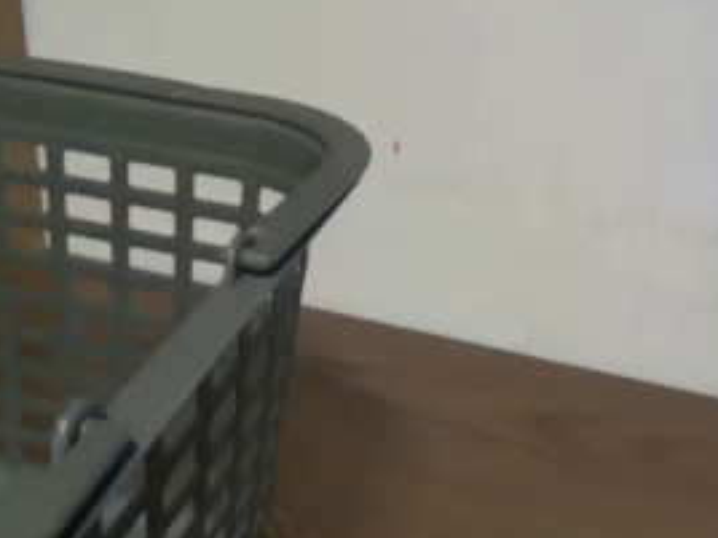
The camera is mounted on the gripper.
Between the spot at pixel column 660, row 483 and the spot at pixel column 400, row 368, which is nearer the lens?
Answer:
the spot at pixel column 660, row 483
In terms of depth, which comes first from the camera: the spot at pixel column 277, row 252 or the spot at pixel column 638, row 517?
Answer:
the spot at pixel column 277, row 252
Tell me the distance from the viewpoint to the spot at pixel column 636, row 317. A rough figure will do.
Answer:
around 732 mm
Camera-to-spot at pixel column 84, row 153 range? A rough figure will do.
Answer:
around 468 mm
